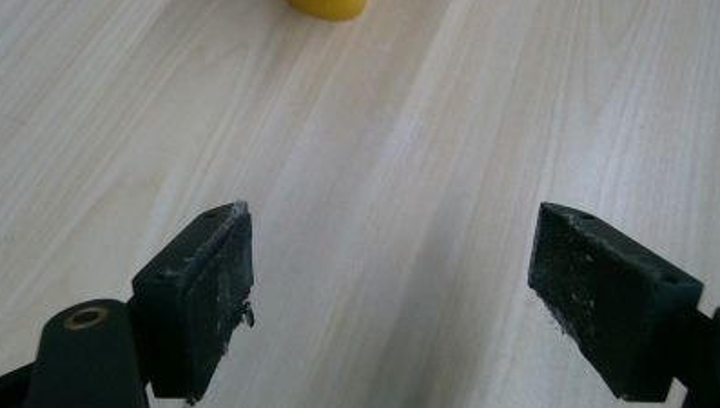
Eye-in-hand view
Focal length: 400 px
> Quick one: depth of the spot at pixel (546, 327), in millimetres?
I'd say 145 mm.
> Let me know the depth of the spot at pixel (492, 113). (in millimetres)
About 176 mm from the camera.
> depth from camera for the spot at pixel (472, 158)
(in millimetres)
169 mm.
> I want to know how far the spot at pixel (499, 171) is from the camera. (in millimetres)
The spot at pixel (499, 171) sits about 166 mm away.
> The spot at pixel (539, 184) — depth, in millimetres?
Its depth is about 163 mm.
> From this vantage point, how far off is the spot at pixel (169, 142), in millimetres?
I'd estimate 181 mm.
